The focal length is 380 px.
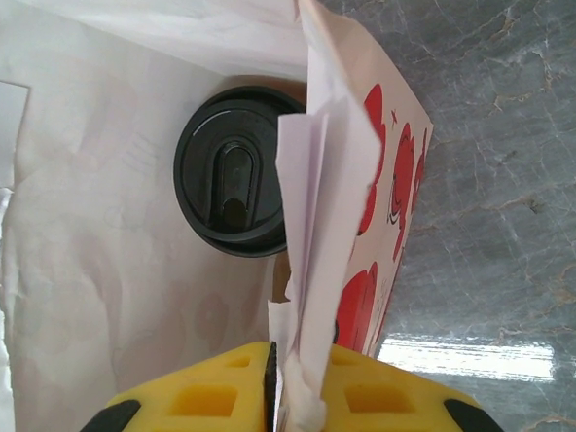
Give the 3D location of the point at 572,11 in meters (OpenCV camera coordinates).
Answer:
(0.179, -0.129, 0.237)

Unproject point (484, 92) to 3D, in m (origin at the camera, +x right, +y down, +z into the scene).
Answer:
(0.136, -0.085, 0.261)

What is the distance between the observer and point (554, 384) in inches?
10.28

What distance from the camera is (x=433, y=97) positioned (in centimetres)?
27.5

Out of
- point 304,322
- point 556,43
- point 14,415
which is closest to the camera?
point 304,322

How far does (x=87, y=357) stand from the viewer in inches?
7.24

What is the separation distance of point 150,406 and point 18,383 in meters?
0.14

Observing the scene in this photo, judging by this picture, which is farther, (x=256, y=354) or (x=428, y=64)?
(x=428, y=64)

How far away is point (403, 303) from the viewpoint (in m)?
0.30

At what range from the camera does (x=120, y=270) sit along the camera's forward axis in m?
0.20

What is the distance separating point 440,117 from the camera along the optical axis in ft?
0.90

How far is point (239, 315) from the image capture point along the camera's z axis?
0.27 meters

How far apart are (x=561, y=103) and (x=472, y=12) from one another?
0.09 meters

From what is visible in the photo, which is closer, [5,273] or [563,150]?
[5,273]

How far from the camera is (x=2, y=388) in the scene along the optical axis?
0.513ft

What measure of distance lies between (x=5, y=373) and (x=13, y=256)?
0.158 ft

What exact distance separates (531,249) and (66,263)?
284mm

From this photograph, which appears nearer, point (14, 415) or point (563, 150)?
point (14, 415)

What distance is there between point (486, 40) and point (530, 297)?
0.18 meters

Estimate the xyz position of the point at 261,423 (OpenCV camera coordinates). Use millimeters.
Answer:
(-5, 35, 64)

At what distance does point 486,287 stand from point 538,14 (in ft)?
0.61

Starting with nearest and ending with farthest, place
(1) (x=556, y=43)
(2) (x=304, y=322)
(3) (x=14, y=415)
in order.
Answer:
(2) (x=304, y=322), (3) (x=14, y=415), (1) (x=556, y=43)

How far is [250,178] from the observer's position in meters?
0.19
